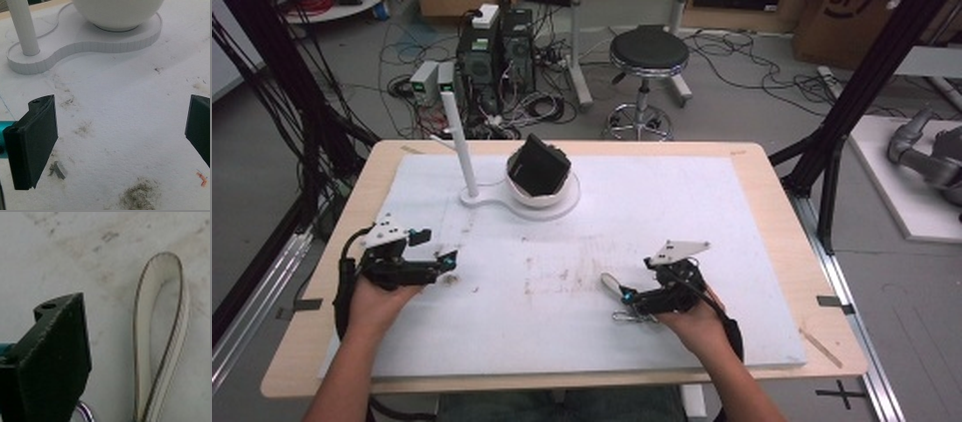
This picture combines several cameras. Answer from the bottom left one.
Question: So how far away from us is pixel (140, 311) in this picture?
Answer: about 15.6 centimetres

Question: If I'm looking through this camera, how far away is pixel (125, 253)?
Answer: about 17.9 centimetres

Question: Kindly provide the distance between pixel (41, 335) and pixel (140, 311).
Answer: about 7.6 centimetres

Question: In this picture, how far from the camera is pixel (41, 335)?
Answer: about 8.7 centimetres

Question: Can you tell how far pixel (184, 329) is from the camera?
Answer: about 15.0 centimetres

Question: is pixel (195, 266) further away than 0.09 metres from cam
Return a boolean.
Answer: true

